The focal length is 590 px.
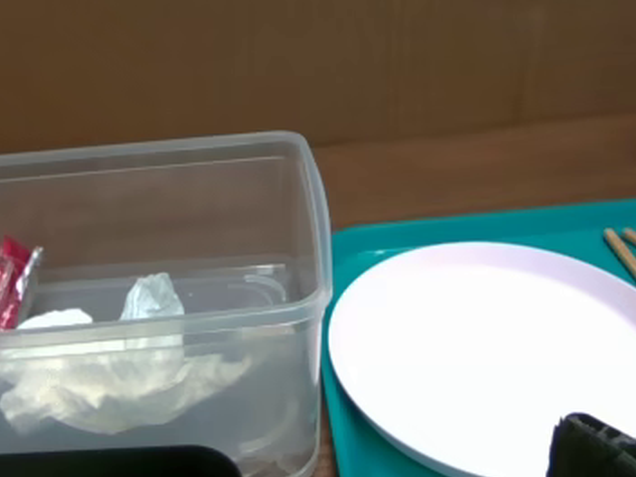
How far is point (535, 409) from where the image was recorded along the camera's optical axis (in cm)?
30.6

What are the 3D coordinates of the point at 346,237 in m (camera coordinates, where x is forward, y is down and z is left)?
(0.433, -0.001, -0.020)

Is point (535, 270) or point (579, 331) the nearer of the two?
point (579, 331)

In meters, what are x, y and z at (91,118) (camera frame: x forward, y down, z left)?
(0.581, -0.123, 0.232)

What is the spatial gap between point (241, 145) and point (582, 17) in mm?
419

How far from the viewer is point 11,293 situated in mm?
361

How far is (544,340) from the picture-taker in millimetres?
347

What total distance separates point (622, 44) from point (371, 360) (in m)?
0.481

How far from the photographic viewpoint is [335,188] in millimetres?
538

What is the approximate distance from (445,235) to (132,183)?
22.8cm

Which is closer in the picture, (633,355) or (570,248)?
(633,355)

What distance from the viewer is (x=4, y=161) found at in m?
0.362

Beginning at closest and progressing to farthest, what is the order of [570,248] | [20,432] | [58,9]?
[20,432]
[570,248]
[58,9]

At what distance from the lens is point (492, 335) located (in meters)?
0.353

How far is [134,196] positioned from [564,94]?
1.562 ft

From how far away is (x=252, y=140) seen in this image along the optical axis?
1.206 feet

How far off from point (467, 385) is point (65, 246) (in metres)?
0.276

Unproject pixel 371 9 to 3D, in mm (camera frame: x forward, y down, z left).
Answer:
(560, -218, -50)

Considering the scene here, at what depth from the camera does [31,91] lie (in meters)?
0.560

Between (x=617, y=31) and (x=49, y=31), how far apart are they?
0.561 meters

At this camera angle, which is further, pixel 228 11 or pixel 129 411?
pixel 228 11

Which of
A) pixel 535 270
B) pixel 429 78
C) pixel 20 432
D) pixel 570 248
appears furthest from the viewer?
pixel 429 78

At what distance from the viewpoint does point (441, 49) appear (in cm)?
59.0
